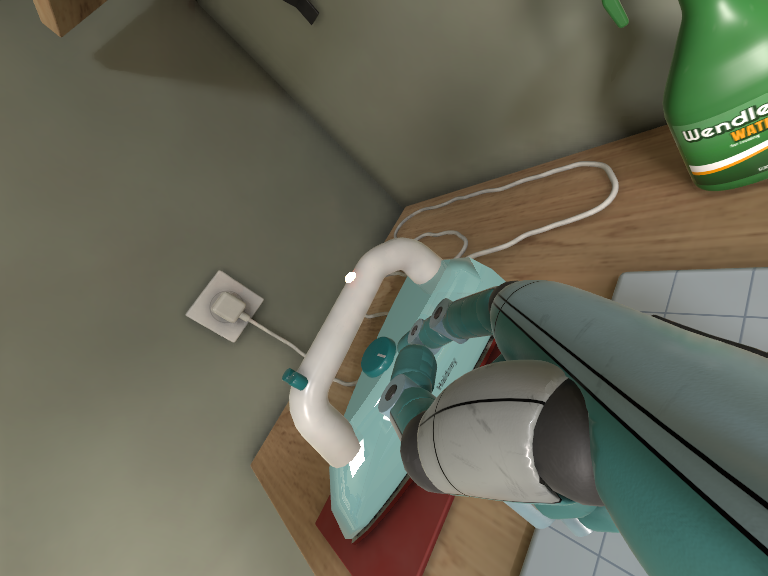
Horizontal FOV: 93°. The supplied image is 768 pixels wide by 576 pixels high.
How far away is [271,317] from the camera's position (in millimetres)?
615

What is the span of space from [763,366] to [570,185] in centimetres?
41.7

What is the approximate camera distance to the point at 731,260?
0.257 meters

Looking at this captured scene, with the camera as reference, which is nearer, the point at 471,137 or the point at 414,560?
the point at 414,560

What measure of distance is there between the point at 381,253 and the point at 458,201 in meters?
0.311

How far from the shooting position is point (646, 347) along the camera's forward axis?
72 mm

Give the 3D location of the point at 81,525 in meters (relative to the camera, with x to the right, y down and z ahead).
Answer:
(-0.398, 0.313, 0.478)

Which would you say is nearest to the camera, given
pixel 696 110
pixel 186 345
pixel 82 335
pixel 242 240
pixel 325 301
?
pixel 696 110

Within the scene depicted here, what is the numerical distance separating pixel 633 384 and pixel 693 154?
30.6 cm

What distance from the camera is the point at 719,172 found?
276mm

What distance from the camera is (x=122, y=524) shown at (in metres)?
0.502

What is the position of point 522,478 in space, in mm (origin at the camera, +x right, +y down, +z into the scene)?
(31, 43, 82)

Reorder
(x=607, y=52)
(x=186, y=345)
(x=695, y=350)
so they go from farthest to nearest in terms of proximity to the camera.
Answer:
(x=186, y=345), (x=607, y=52), (x=695, y=350)

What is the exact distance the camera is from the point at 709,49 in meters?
0.227

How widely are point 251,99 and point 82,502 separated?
2.069ft

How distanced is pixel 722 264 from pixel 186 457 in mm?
667

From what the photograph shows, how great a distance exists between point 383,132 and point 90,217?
1.435 ft

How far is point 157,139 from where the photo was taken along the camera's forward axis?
0.525 metres

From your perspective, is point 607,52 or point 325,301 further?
point 325,301

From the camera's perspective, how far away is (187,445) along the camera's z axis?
0.546m

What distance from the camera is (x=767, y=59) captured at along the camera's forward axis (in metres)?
0.220

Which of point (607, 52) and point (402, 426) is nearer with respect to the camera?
point (402, 426)

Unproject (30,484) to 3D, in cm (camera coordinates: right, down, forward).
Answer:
(-43.9, 24.4, 45.1)
